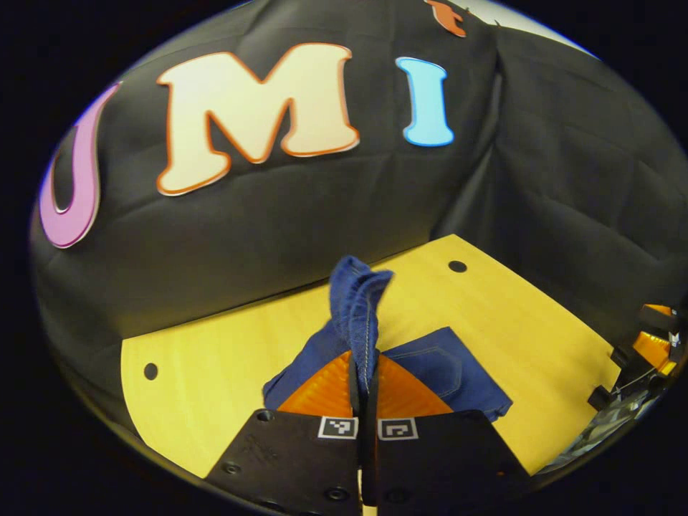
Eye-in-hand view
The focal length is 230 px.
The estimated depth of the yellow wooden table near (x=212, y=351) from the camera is 38.5 cm.
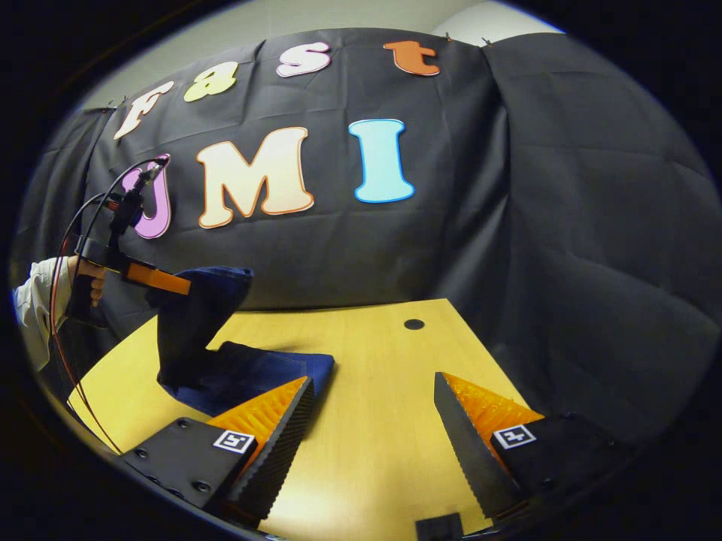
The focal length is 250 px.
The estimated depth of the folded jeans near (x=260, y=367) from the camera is 41.4 cm.
